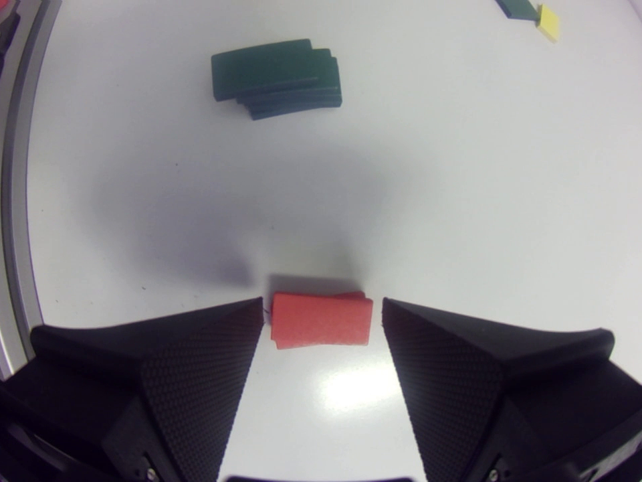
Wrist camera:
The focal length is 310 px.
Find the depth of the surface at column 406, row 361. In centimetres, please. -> 9.4 centimetres
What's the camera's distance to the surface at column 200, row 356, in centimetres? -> 7.6 centimetres
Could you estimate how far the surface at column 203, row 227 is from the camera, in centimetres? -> 13.2 centimetres
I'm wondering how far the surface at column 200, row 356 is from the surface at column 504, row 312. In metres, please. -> 0.154 metres
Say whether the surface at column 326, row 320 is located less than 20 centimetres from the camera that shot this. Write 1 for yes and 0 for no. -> 1
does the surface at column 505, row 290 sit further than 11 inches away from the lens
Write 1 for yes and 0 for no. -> 0
